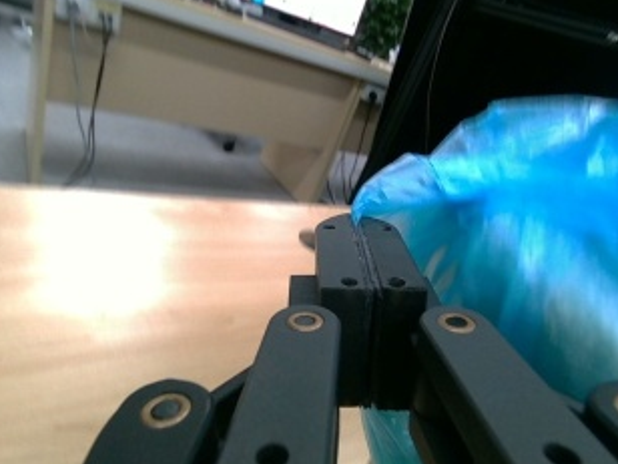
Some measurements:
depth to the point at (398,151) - 160 cm
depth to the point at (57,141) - 188 cm
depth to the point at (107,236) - 37 cm
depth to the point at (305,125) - 190 cm
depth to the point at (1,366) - 24 cm
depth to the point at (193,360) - 29 cm
